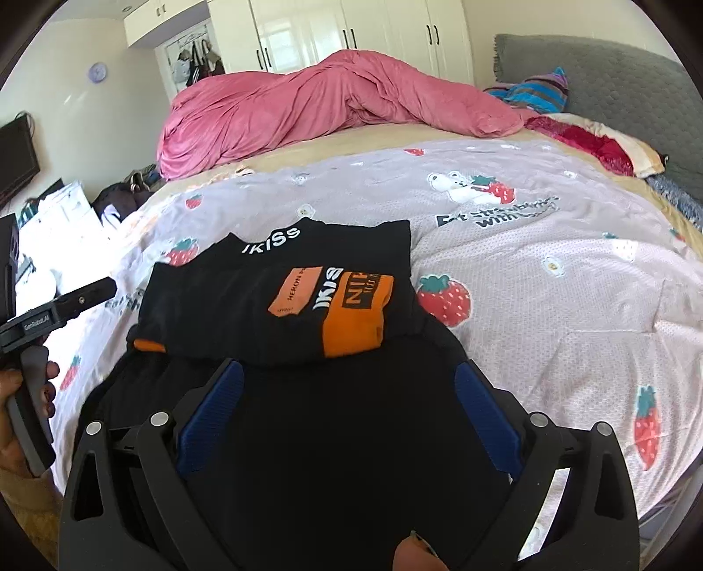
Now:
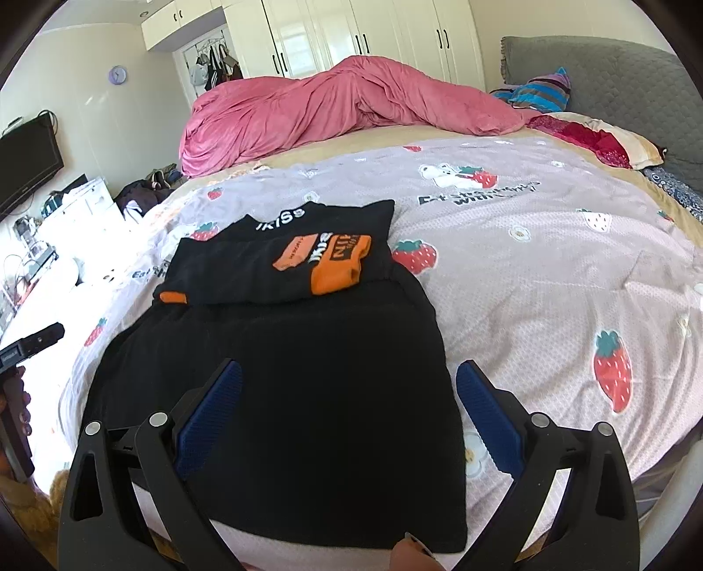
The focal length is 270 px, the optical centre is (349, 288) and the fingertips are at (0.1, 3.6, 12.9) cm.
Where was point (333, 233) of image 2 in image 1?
[343, 270]
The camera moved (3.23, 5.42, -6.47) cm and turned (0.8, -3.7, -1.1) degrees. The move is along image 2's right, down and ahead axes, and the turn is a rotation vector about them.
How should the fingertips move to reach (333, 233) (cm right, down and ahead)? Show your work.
Match in image 1: (343, 270)
Lens distortion: small
With the camera's turn undone = (343, 270) rotated by (-0.8, 3.7, 1.1) degrees = (361, 274)
Disparity in y = 274 - 233 = 41 px
Pixels from centre = 274 - 288 = -14 px
Depth = (focal length × move down - pixels from centre × move ahead) / disparity = (270 × 5.42 - (-14) × (-6.47)) / 41 = (1463.4 - 90.58) / 41 = 1372.82 / 41 = 33.5 cm
Right of the camera ≈ -2.1 cm
Down from the camera ≈ -6.9 cm
Offset = (right, down, depth) - fingertips = (-2.1, -6.9, 33.5) - (0.1, 3.6, 12.9) = (-2.2, -10.5, 20.6) cm
Would closing now pinch that exact spot? no
